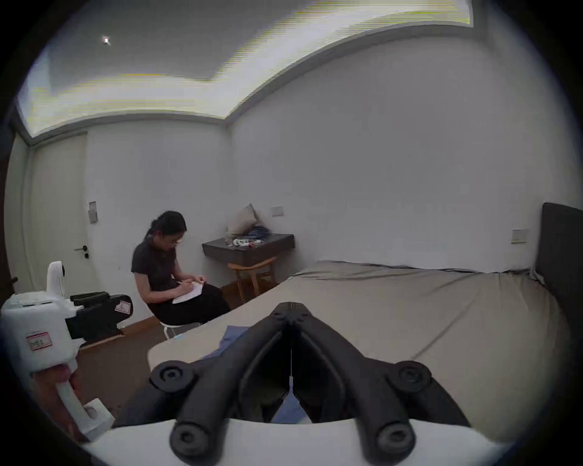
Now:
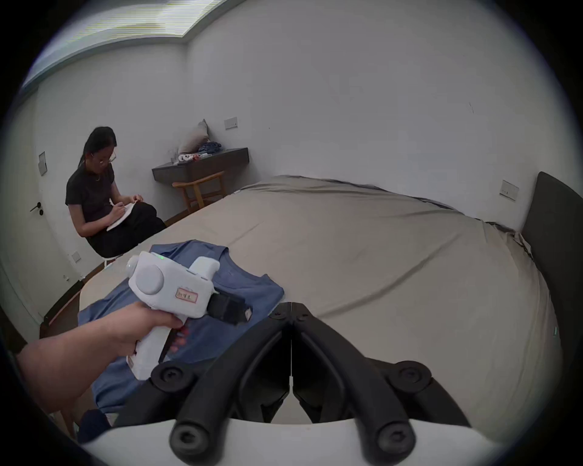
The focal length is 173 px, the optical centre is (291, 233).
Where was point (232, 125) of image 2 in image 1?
[279, 213]
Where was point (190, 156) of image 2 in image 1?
[245, 242]
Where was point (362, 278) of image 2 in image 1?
[402, 348]
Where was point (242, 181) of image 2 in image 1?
[287, 263]
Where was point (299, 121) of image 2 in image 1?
[339, 214]
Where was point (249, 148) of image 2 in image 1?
[295, 234]
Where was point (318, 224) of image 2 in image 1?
[367, 310]
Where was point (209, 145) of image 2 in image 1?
[257, 230]
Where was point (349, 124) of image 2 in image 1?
[382, 215]
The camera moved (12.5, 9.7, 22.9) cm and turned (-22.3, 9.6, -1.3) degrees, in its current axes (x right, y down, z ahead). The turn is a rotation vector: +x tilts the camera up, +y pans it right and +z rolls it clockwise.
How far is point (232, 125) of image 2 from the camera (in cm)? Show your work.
Match in image 1: (279, 213)
Lens distortion: too large to triangulate
Depth ≈ 130.3 cm
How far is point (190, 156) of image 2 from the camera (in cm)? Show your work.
Match in image 1: (245, 242)
Lens distortion: too large to triangulate
Depth ≈ 107.6 cm
